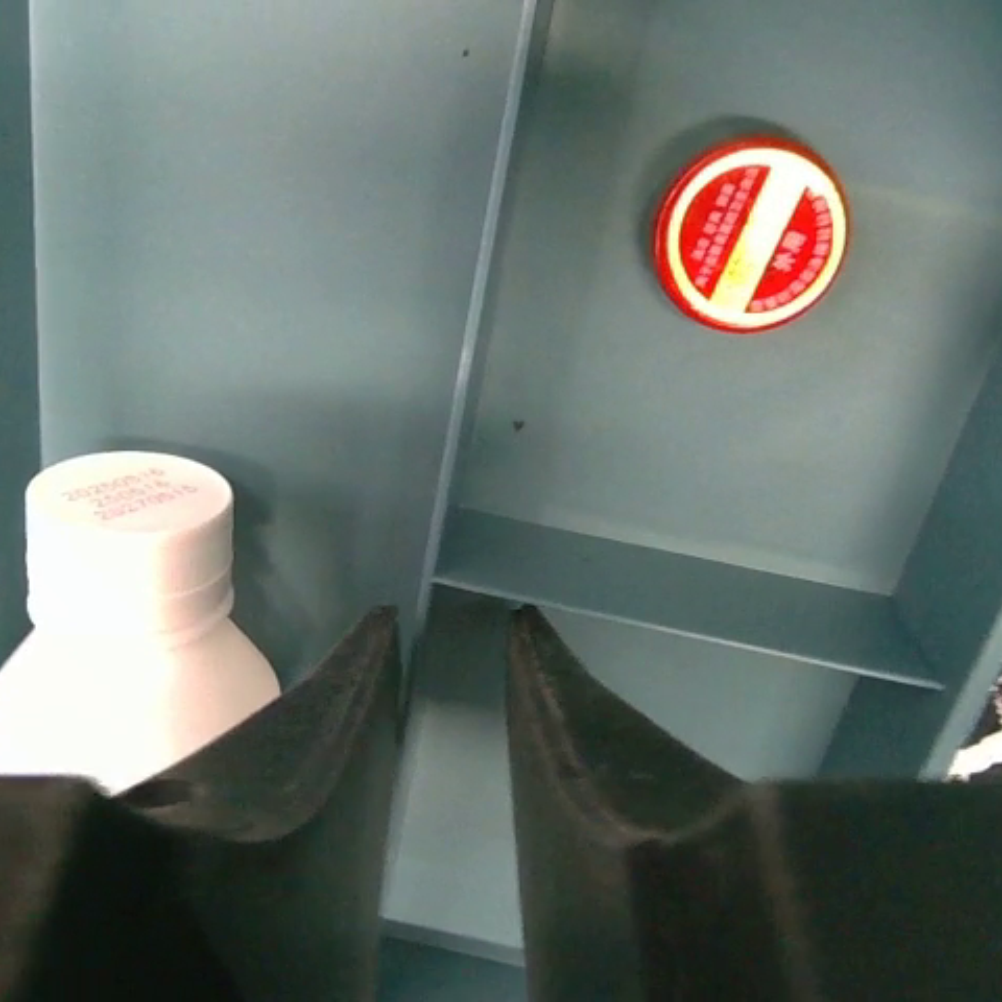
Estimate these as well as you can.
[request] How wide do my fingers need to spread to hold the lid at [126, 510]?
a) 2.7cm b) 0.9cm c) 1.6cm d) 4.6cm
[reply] a
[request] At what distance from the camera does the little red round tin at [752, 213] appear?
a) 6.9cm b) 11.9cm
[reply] b
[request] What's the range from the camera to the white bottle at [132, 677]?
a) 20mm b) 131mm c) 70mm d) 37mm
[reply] b
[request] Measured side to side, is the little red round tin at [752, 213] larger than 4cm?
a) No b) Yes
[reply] a
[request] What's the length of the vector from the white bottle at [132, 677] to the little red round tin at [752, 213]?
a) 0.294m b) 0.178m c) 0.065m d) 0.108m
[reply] d
